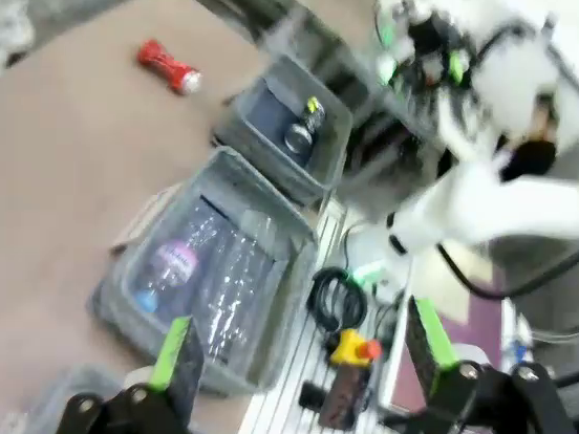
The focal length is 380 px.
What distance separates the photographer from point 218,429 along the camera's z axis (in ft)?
1.426

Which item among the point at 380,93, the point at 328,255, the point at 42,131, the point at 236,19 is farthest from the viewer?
the point at 236,19

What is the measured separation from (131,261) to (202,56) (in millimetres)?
546

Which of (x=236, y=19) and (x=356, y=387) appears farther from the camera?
(x=236, y=19)

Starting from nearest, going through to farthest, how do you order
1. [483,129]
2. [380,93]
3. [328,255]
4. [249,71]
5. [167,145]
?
[167,145] → [249,71] → [328,255] → [380,93] → [483,129]

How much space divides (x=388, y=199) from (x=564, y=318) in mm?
1798

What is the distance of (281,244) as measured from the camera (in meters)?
0.610

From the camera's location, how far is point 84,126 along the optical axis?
50.5 centimetres

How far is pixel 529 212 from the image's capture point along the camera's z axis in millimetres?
593

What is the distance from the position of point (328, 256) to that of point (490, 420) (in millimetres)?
828

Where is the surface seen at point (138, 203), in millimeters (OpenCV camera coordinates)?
(-214, -19, 514)

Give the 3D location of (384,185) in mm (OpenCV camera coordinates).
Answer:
(714, -241, 2799)

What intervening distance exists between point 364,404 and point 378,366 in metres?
0.236

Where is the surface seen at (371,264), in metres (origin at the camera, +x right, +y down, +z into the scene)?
(0.195, 0.113, 0.883)

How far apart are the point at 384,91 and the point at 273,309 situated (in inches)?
54.31

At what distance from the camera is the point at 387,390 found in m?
0.785

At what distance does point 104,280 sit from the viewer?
1.421 feet

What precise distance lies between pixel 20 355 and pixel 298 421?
0.519m

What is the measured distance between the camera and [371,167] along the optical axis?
2.046 metres

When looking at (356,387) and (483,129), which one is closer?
(356,387)

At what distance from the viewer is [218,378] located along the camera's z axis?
38.6 centimetres

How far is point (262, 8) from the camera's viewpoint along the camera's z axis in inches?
114.28

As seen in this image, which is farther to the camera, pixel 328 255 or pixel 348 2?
pixel 348 2
